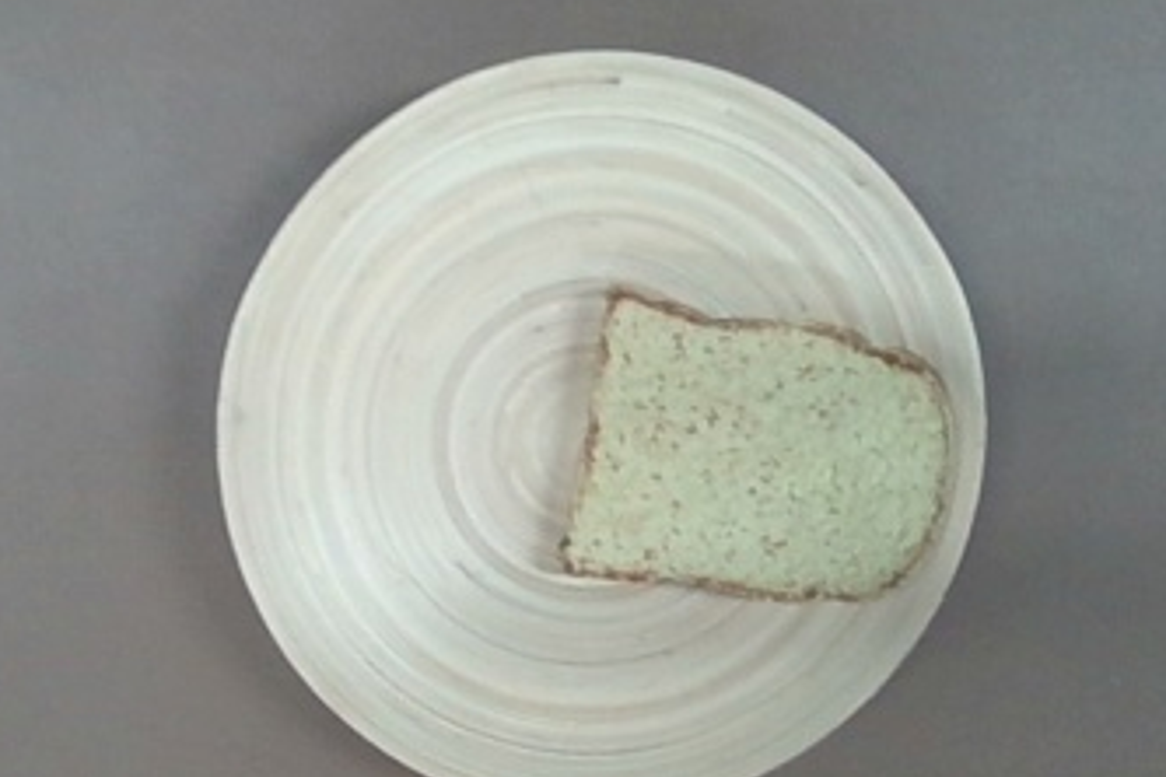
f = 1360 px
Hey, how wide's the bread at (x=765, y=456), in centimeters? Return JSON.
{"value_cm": 14}
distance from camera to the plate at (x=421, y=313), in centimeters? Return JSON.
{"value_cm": 55}
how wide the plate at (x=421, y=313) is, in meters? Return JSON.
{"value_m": 0.30}
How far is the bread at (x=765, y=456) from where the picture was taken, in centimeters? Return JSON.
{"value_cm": 54}
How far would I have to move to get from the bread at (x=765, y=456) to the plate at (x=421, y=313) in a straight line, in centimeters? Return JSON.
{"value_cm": 15}
